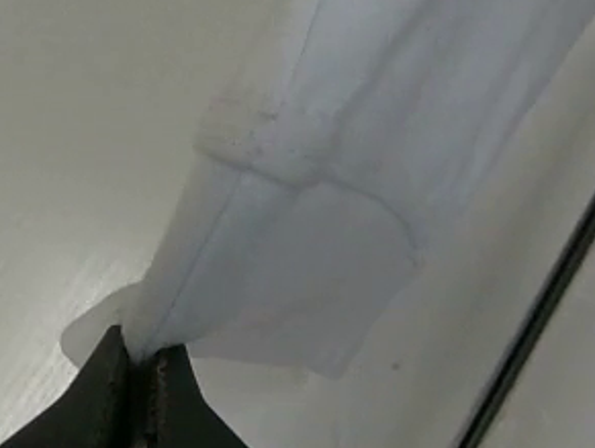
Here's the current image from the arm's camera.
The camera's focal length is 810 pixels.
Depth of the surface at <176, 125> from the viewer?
16.5 inches.
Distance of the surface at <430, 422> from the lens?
16.8 inches.
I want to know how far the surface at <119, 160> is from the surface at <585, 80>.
9.9 inches.
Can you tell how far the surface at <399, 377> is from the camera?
16.8 inches.
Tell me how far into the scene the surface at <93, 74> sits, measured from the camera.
16.4 inches.
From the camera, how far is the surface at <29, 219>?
15.9 inches.
